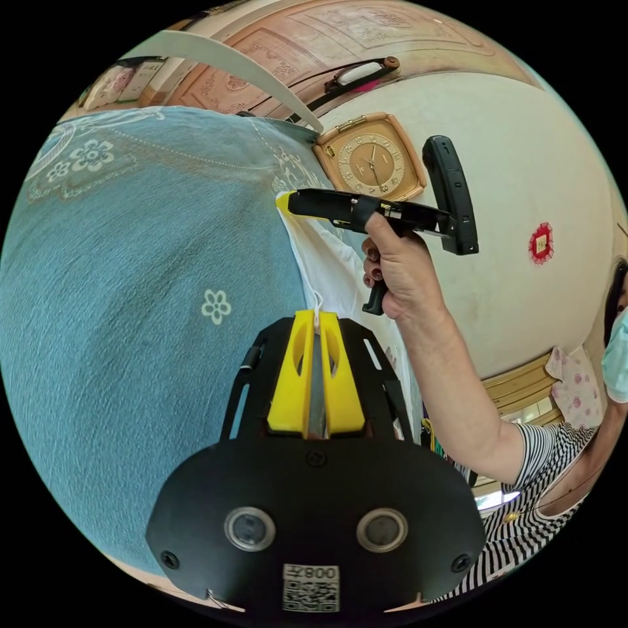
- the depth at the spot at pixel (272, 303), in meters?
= 0.236
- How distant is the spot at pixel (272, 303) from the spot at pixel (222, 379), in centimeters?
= 11.8
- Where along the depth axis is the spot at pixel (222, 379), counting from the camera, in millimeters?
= 151
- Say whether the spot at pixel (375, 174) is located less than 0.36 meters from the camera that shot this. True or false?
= false
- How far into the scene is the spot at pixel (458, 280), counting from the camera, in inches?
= 48.6
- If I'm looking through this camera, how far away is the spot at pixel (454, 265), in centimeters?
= 116.5
